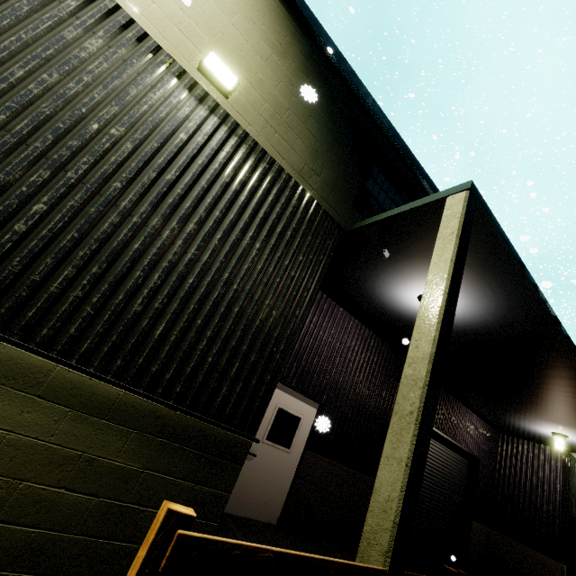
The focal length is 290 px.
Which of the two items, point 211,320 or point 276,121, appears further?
point 276,121

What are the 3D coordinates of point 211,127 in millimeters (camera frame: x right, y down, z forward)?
(-974, -2057, 3688)

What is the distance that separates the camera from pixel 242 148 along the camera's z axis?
392 cm

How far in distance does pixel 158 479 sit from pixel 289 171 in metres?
4.19

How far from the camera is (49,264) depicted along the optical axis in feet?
8.58

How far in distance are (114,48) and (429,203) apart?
4.02m

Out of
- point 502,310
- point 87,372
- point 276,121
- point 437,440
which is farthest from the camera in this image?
point 437,440

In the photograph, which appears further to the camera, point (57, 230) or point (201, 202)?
point (201, 202)

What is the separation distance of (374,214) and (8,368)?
5.62 m

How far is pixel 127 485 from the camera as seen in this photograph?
109 inches

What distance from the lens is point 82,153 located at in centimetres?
285

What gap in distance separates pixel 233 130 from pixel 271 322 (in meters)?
2.63

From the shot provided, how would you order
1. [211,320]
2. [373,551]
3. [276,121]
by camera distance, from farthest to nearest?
[276,121] → [211,320] → [373,551]

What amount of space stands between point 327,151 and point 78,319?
169 inches

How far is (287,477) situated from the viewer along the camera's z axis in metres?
6.16

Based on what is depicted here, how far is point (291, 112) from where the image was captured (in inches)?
177

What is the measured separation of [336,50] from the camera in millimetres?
5059

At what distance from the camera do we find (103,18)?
3.09 metres

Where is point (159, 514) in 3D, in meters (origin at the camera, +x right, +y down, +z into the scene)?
(-0.54, 0.96, 1.22)

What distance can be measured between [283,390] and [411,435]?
172 inches

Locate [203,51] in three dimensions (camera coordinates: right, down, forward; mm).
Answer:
(-1091, -3063, 3734)

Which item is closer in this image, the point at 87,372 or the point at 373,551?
the point at 373,551

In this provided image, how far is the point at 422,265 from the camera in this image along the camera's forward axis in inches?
186
